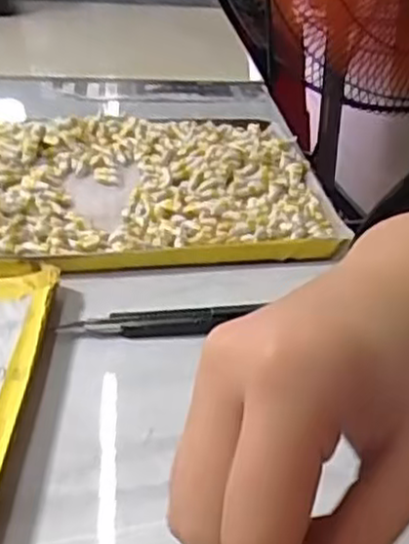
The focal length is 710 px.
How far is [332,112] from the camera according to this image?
2.887ft

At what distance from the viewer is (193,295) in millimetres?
394

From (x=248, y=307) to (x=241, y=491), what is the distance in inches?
8.67

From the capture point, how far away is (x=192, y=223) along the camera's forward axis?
0.456 meters

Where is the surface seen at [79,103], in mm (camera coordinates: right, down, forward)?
(-109, -148, 709)

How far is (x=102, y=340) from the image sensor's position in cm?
35.8

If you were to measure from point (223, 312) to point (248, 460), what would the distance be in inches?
8.48

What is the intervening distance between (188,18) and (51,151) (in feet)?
1.898

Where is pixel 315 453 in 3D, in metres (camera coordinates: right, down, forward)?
(0.025, 0.041, 0.153)

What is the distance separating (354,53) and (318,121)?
0.125m

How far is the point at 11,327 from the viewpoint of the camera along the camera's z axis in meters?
0.367

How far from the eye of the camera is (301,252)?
0.430 metres

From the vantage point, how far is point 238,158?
52.9 cm

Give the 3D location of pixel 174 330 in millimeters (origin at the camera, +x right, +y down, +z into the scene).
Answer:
(-14, 30, 363)

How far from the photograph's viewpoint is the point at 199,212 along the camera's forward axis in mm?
463

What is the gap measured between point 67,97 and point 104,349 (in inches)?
16.27

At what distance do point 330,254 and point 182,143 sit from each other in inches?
7.21

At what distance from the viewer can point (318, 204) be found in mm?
479
